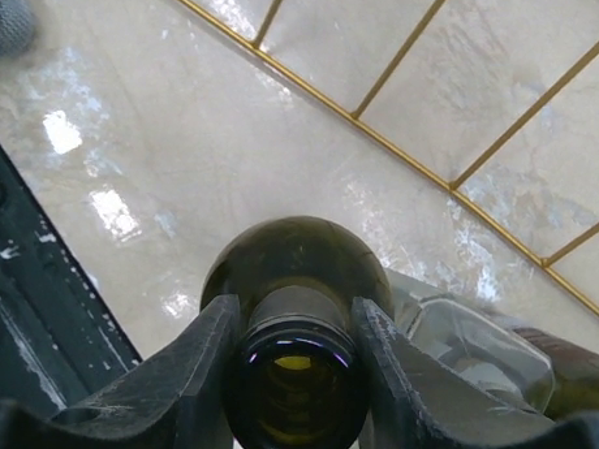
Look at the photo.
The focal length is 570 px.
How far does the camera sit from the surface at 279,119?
Roughly 41.1 cm
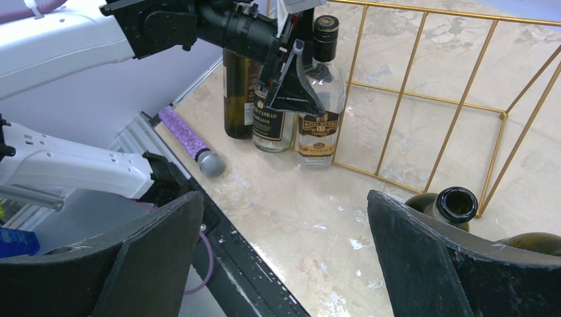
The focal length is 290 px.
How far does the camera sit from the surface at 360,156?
Roughly 55.8 cm
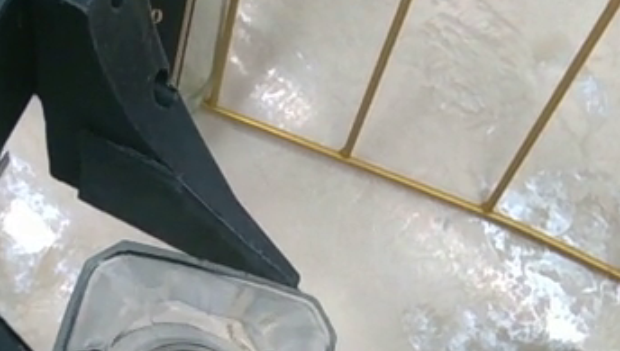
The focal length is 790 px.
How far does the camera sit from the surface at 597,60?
Roughly 48.2 cm
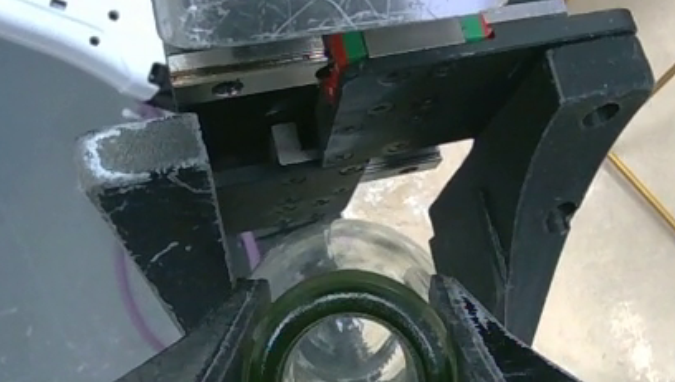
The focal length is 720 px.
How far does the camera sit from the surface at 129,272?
Roughly 57.1 cm
